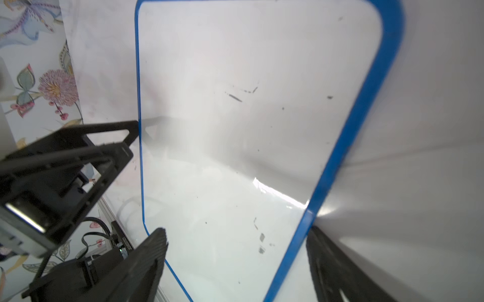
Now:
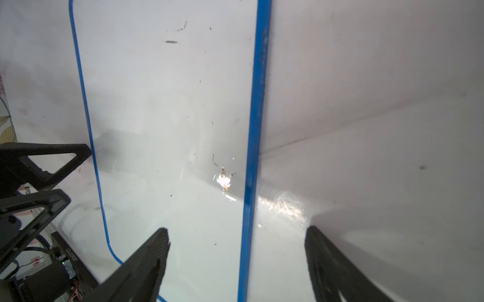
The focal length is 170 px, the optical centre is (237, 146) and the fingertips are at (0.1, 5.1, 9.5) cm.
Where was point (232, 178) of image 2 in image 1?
[295, 180]
